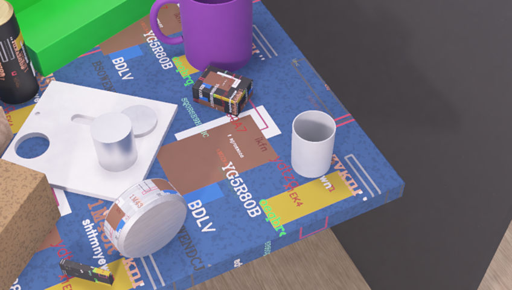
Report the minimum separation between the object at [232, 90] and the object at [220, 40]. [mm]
10

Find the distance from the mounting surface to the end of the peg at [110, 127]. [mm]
53

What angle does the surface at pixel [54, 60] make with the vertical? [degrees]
0

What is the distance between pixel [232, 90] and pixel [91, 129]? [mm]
185

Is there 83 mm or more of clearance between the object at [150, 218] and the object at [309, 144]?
Yes.

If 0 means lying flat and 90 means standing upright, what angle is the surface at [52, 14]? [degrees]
0

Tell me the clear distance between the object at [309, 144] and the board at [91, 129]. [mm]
158

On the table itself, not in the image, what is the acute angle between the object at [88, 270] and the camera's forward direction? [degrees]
74

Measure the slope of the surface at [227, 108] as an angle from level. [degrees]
90

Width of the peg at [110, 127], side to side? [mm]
47

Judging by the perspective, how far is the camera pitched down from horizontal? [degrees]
50

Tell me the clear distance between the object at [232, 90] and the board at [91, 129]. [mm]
23

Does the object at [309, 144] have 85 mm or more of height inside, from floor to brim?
No.

